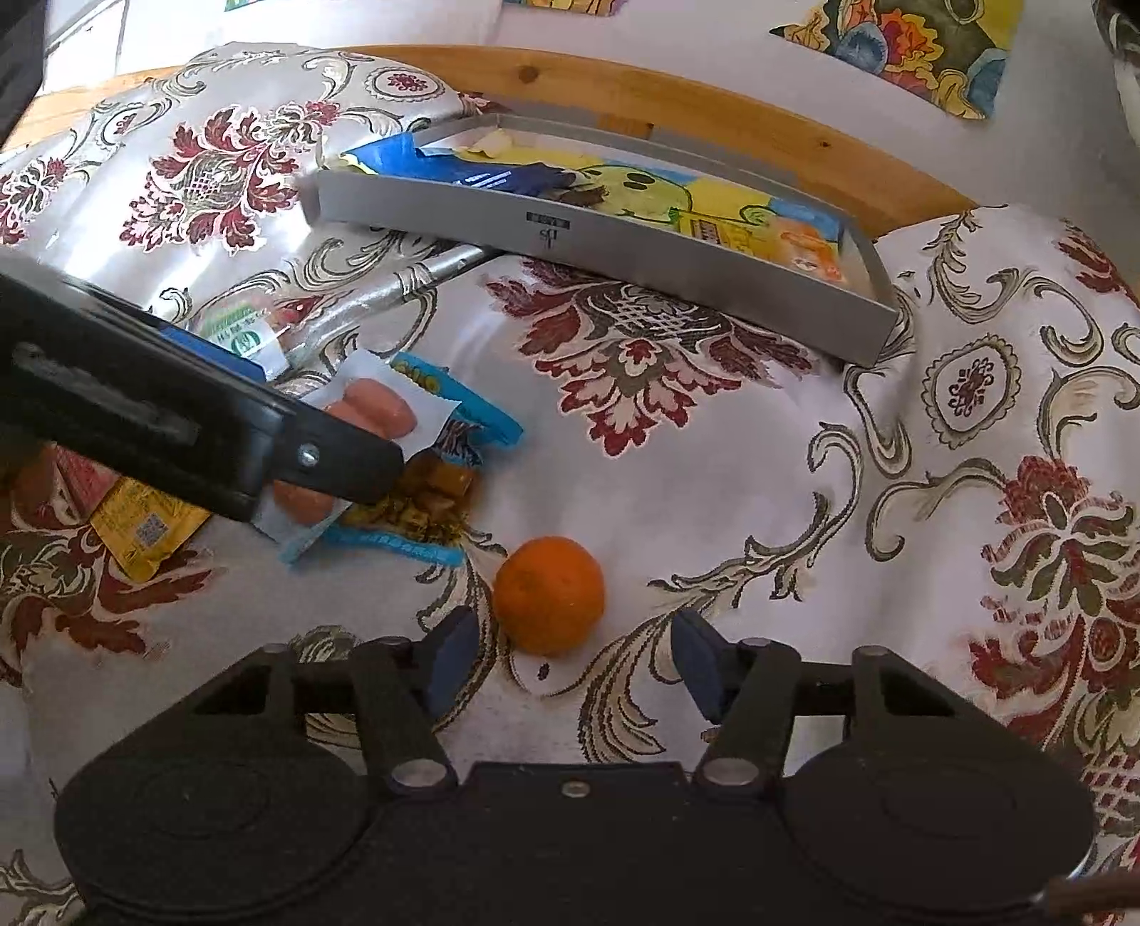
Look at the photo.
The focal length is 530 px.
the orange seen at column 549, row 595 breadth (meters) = 0.037
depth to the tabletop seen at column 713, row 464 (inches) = 7.9
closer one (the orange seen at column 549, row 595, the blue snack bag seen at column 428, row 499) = orange
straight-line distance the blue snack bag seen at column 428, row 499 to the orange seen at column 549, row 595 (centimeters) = 7.5
